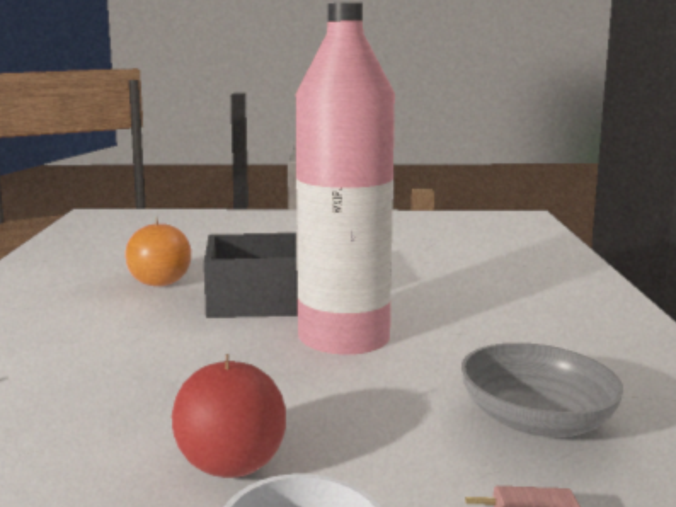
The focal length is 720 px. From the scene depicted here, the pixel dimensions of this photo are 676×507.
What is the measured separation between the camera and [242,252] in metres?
0.819

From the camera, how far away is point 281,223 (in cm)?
109.2

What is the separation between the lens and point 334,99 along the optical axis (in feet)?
1.960

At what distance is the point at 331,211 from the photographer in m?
0.628

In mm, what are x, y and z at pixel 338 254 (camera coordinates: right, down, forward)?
(-2, 0, 638)

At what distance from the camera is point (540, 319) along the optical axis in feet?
2.483

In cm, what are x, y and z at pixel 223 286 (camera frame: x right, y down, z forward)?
(-11.8, 3.3, 73.0)

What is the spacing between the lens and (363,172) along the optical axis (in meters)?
0.619

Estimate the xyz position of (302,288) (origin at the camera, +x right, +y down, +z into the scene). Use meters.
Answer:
(-0.035, 0.031, 0.672)

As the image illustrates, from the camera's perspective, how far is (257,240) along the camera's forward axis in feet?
2.680

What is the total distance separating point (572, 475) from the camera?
506 millimetres

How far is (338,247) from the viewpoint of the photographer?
636 mm
